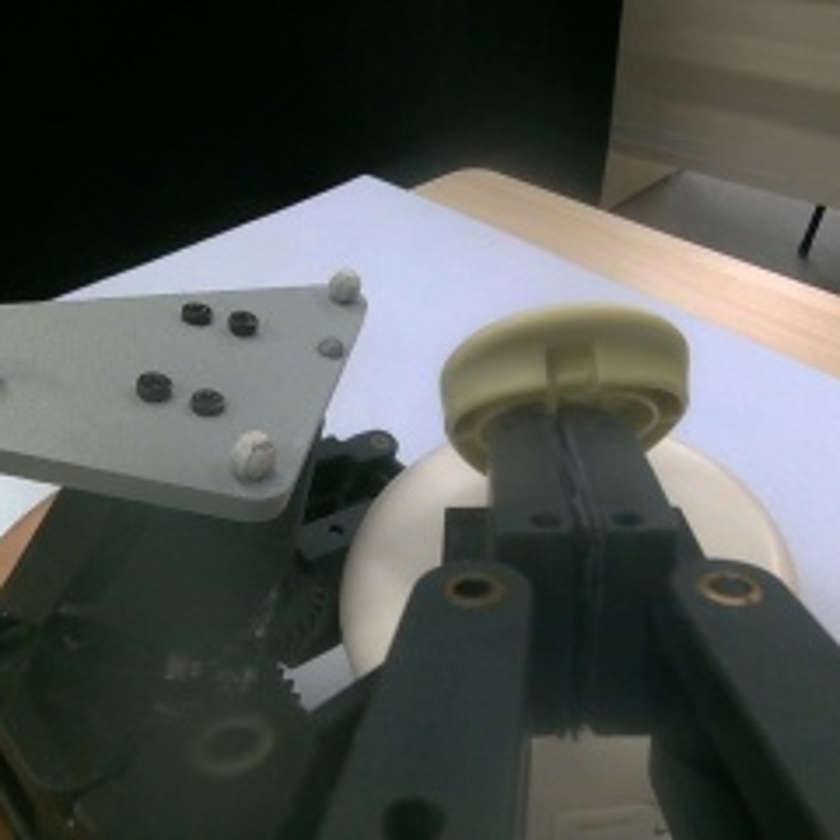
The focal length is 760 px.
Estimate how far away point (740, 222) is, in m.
1.911
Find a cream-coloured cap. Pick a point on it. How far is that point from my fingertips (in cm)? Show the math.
Where the fingertips would meet: pixel (545, 463), depth ≈ 11.2 cm
Cream-coloured cap: pixel (568, 372), depth ≈ 10.0 cm
Ahead = object depth - fingertip depth = 10.0 - 11.2 = -1.2 cm
Right of the fingertips ≈ 0.2 cm
Down from the fingertips ≈ -1.3 cm
Straight-line distance = √(ahead² + right² + down²) = √((-1.2)² + 0.2² + (-1.3)²) = 1.8 cm
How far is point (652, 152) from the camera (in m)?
1.555
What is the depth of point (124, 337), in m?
0.105
